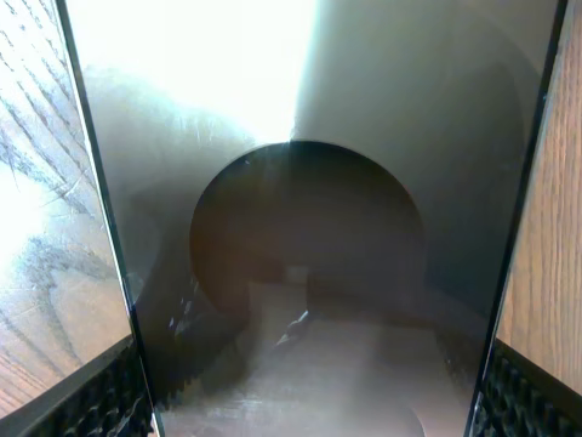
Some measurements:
The range from the camera to the spot at (526, 113) is 6.7 cm.
Depth-wise, of the spot at (41, 318) and the spot at (437, 86), the nearer is the spot at (437, 86).
The depth of the spot at (488, 113) is 6.9 cm.
Relative to the camera, the spot at (483, 18) sits at a depth of 6.3 cm.
Out of the spot at (11, 193) and the spot at (261, 363), the one further from the camera is the spot at (11, 193).
